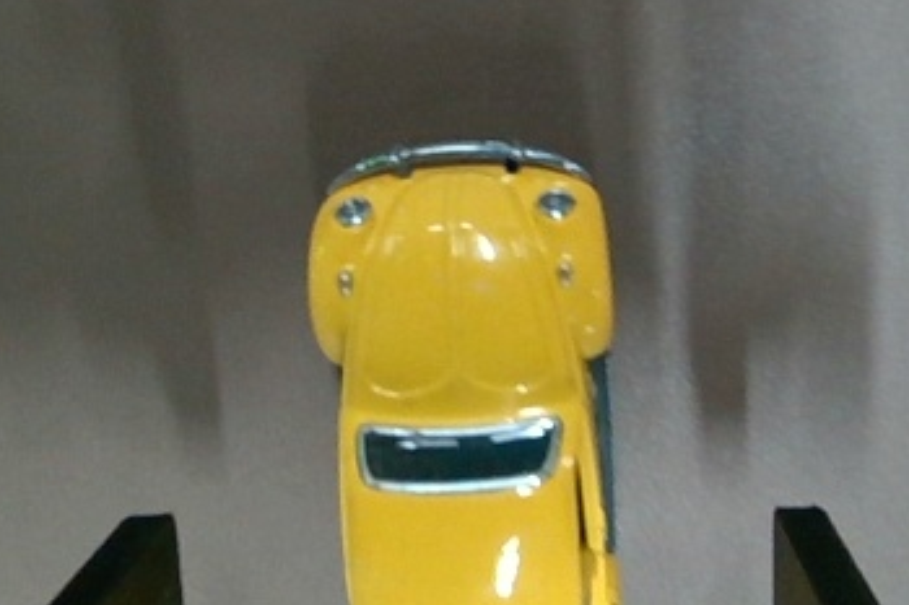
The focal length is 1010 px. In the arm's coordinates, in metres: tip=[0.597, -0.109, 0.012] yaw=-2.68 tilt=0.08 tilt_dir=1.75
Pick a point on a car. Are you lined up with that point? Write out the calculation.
Car: pixel (471, 440)
Going straight down, the gripper lands at: (480, 523)
Offset right in the picture ≈ 0.001 m
Offset up in the picture ≈ 0.025 m
Picture right, in the arm's axes = (cos(yaw), sin(yaw)) = (cos(-2.68), sin(-2.68)) = (-0.895, -0.445)
Picture up, in the arm's axes = (-sin(yaw), cos(yaw)) = (0.445, -0.895)
Move = offset right · picture right + offset up · picture up = 0.001 · (-0.895, -0.445) + 0.025 · (0.445, -0.895) = (0.010, -0.023) m
Target = tip + move = (0.597, -0.109) + (0.010, -0.023) = (0.607, -0.132) m
Distance to move = √(0.010² + (-0.023)²) = 0.025 m
Lined up (within 0.02 m)? 0.025 ≥ 0.02, so no
